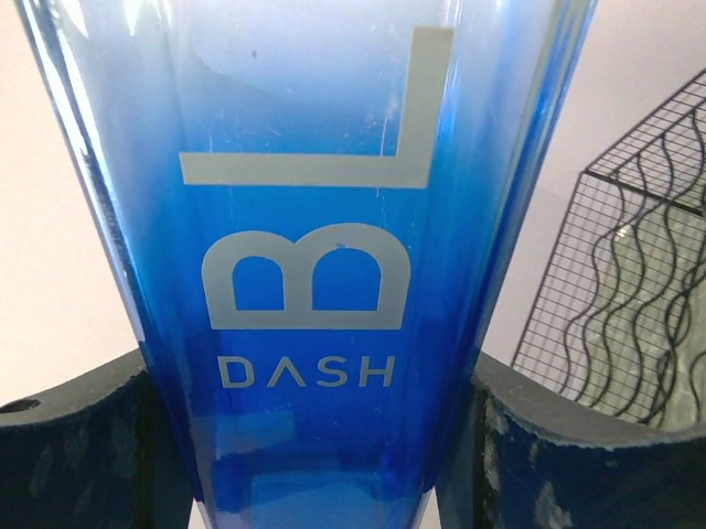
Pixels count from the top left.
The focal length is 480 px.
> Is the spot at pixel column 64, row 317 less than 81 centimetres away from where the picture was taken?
Yes.
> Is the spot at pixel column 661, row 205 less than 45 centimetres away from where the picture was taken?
No.
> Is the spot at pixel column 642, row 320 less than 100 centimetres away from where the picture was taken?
Yes.
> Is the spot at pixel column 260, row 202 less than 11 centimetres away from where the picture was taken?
Yes.
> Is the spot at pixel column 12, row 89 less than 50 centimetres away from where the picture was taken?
No.
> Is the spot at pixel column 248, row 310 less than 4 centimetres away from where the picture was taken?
No.
